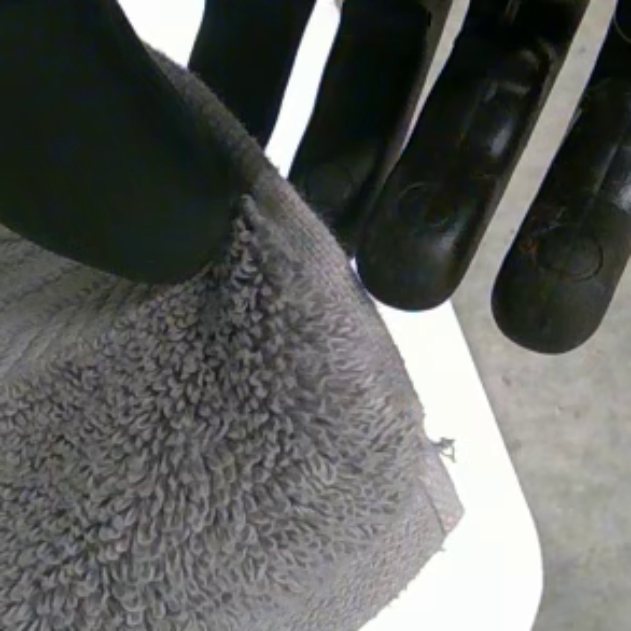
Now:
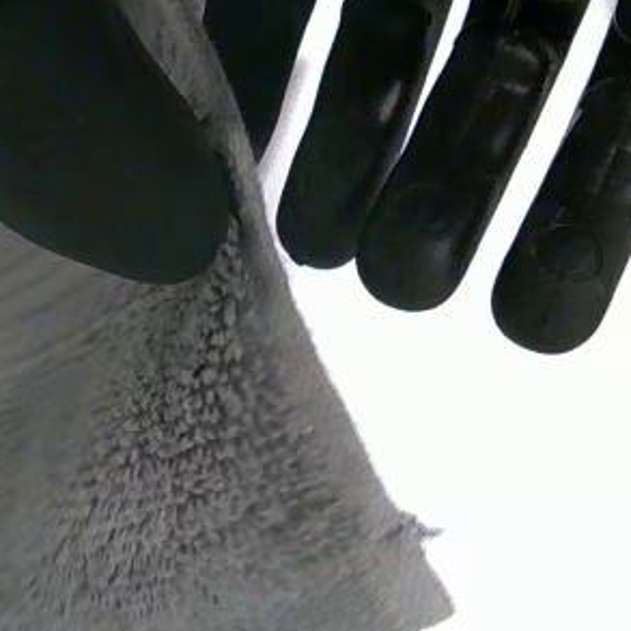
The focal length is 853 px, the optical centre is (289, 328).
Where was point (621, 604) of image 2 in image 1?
out of view
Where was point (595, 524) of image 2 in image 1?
[441, 591]
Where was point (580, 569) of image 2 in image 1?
out of view
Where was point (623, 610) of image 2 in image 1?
out of view
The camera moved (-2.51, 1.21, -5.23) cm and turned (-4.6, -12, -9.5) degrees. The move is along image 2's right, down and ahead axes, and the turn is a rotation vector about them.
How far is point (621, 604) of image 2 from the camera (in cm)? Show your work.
Same point in image 1: out of view, so can't triangulate
Estimated depth: about 55.2 cm
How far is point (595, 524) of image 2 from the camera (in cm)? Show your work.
Same point in image 1: (441, 591)
Lens distortion: small
With the camera's turn undone = (441, 591) rotated by (4.6, 12, 9.5) degrees = (586, 567)
Parallax in y = 567 - 524 = 43 px
Pixels from centre = 567 - 328 = 239 px
Depth = (focal length * move down - pixels from centre * move ahead) / parallax = (853 * 1.21 - 239 * (-5.23)) / 43 = (1032.13 - (-1249.97)) / 43 = 2282.1 / 43 = 53.1 cm
